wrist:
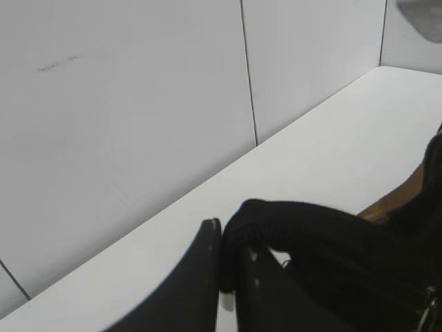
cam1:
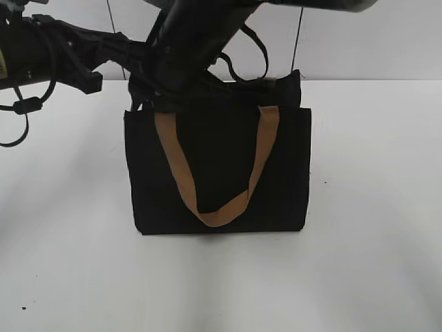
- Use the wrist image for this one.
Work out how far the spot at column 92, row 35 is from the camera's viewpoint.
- about 34.5 cm
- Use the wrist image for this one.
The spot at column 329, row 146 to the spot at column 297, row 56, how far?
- about 15.9 cm
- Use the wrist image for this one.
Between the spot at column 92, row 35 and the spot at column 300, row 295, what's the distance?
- about 34.2 cm
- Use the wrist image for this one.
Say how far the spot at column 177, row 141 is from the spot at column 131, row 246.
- about 14.6 cm
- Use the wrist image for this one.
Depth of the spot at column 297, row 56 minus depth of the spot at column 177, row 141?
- about 10.5 cm
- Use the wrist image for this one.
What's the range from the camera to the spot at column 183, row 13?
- about 40.3 cm
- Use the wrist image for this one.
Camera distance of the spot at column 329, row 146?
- about 53.0 cm
